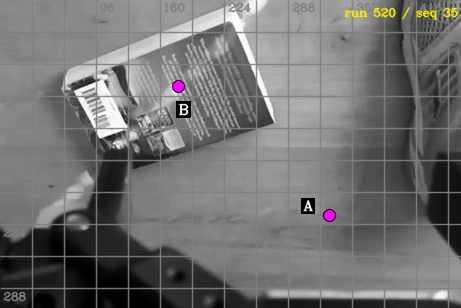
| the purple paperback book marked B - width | 111 mm. |
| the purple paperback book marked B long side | 169 mm. |
